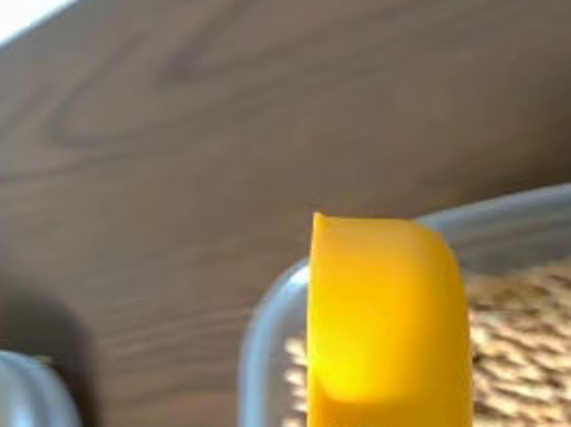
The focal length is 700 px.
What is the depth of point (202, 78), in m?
0.40
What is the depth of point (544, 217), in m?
0.20
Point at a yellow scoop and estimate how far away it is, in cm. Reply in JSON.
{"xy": [387, 342], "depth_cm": 11.9}
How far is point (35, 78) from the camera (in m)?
0.50
